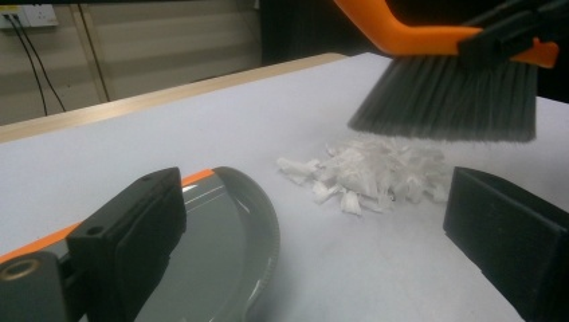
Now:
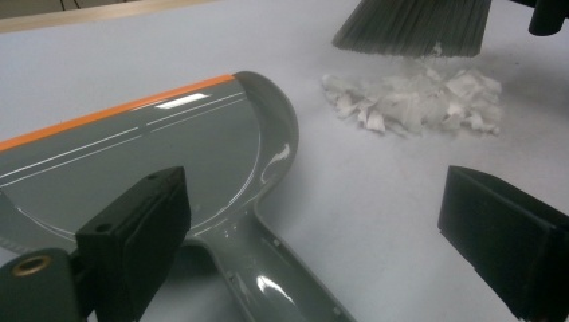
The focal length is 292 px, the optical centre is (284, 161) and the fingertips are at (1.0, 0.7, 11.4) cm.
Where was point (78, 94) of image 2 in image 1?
[58, 205]
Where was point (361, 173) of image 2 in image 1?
[345, 259]
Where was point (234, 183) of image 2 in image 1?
[221, 290]
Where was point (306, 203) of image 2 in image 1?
[294, 300]
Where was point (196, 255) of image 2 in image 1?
out of view
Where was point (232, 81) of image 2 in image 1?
[213, 175]
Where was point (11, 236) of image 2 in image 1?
out of view
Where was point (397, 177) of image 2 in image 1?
[379, 260]
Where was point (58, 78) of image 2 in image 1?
[38, 189]
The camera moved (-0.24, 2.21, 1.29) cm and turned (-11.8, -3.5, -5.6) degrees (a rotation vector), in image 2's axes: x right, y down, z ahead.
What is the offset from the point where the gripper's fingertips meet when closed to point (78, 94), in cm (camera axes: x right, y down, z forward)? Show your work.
Match in image 1: (58, 205)
Lens distortion: small
With the camera's turn undone = (58, 205) rotated by (11.8, 3.5, 5.6) degrees = (85, 124)
Parallax in y = 124 - 94 = 30 px
Pixels from centre = 124 - 161 = -37 px
Depth = (focal length × move down - pixels from centre × move ahead) / parallax = (292 × 2.21 - (-37) × 1.29) / 30 = (645.32 - (-47.73)) / 30 = 693.05 / 30 = 23.1 cm
Right of the camera ≈ -16.5 cm
Down from the camera ≈ -5.3 cm
From the fingertips = (right, down, depth) - fingertips = (-16.5, -5.3, 23.1) - (1.0, 0.7, 11.4) = (-17.5, -6.0, 11.7) cm
Would closing now pinch that exact spot? no
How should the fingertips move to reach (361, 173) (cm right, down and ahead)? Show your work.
Match in image 1: (345, 259)
Lens distortion: small
With the camera's turn undone = (345, 259) rotated by (11.8, 3.5, 5.6) degrees = (354, 203)
Parallax in y = 203 - 173 = 30 px
Pixels from centre = 203 - 161 = 42 px
Depth = (focal length × move down - pixels from centre × move ahead) / parallax = (292 × 2.21 - 42 × 1.29) / 30 = (645.32 - 54.18) / 30 = 591.14 / 30 = 19.7 cm
Right of the camera = (x - centre x) × depth / focal length = (361 - 284) × 19.7 / 292 = 5.2 cm
Down from the camera = (y - centre y) × depth / focal length = (173 - 161) × 19.7 / 292 = 0.8 cm
From the fingertips = (right, down, depth) - fingertips = (5.2, 0.8, 19.7) - (1.0, 0.7, 11.4) = (4.2, 0.1, 8.3) cm
Would closing now pinch that exact spot? no
